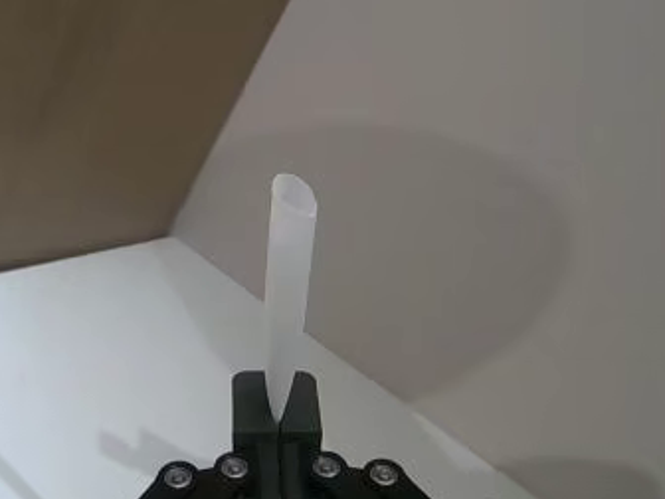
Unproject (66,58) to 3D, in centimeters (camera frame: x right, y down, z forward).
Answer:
(-17.4, -12.5, 49.1)

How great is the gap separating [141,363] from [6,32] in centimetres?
25.3

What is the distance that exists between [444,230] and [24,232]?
0.362 meters

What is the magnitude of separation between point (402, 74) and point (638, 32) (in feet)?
0.624

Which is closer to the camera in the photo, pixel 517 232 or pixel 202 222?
pixel 517 232

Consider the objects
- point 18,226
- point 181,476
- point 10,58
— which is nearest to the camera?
point 181,476

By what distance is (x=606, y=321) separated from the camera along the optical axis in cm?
68.3

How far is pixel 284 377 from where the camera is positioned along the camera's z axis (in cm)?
17.0

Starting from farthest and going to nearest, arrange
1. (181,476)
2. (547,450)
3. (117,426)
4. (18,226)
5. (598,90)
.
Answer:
(547,450), (598,90), (18,226), (117,426), (181,476)

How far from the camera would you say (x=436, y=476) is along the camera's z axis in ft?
2.166

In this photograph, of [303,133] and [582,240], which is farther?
[303,133]

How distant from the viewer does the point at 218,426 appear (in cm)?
54.7

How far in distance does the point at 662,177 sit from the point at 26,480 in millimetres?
524

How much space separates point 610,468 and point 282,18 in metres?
0.496

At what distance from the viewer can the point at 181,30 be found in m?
0.594

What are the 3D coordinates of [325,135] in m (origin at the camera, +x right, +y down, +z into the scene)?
(-0.008, -0.107, 0.734)

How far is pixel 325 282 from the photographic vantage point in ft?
2.488

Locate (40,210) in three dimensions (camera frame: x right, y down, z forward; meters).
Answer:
(-0.222, -0.029, 0.573)

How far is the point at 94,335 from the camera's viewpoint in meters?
0.559

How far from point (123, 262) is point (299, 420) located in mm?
556

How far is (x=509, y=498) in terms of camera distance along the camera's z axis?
699 mm

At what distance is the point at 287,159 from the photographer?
2.459ft

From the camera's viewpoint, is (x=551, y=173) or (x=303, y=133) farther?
(x=303, y=133)
